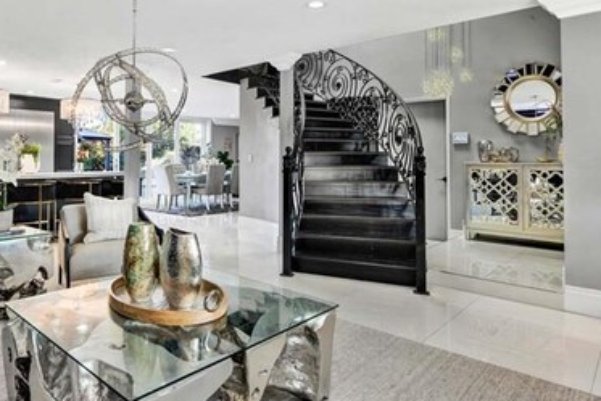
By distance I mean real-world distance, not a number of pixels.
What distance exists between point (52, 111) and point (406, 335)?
7.77 meters

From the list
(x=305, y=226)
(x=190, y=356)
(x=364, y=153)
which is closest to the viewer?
(x=190, y=356)

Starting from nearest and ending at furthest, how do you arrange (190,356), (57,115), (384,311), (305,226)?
(190,356)
(384,311)
(305,226)
(57,115)

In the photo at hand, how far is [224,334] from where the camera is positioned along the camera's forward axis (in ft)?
6.49

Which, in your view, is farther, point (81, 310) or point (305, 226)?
point (305, 226)

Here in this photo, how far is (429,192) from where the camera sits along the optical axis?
7181 millimetres

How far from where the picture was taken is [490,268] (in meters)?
5.25

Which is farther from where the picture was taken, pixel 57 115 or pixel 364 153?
pixel 57 115

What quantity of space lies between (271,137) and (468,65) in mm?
3179

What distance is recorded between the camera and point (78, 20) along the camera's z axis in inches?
148

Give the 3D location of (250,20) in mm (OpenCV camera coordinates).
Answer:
(-471, -1683, 3973)

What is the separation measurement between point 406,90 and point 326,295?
416 centimetres

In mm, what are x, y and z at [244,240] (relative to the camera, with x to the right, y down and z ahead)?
(-876, 575, 6706)

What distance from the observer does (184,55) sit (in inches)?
201

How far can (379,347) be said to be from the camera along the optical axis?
3.16 metres

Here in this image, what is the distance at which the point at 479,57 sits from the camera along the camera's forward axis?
264 inches

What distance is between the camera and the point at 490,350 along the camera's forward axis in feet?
10.6

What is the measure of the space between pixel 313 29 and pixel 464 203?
12.1ft

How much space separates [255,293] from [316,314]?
0.45 m

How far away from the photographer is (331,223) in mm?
5216

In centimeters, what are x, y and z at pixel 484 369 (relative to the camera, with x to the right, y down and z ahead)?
(103, 95, 291)

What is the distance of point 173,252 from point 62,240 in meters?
2.38

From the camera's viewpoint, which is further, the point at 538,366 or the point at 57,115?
the point at 57,115
